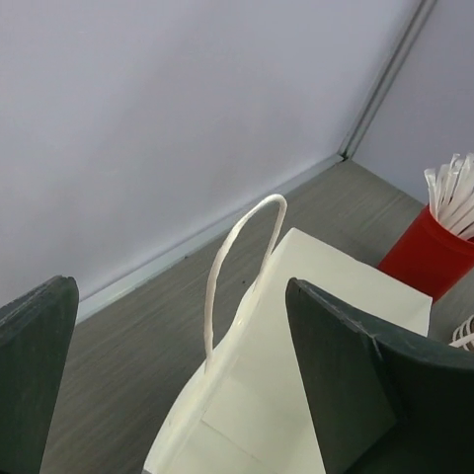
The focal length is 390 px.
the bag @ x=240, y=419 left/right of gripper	right
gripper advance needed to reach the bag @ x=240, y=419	48mm
